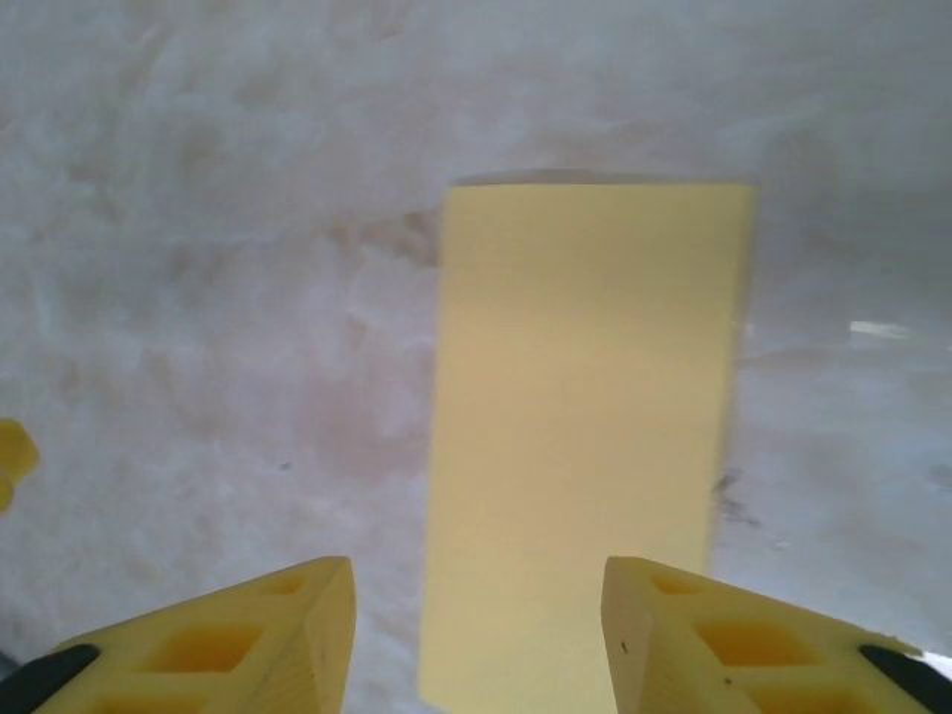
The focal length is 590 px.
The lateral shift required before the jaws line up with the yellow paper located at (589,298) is 3.6cm right.
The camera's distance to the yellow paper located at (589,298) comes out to 18.7cm.
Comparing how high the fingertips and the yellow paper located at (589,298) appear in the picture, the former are lower.
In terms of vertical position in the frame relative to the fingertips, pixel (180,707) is further down.
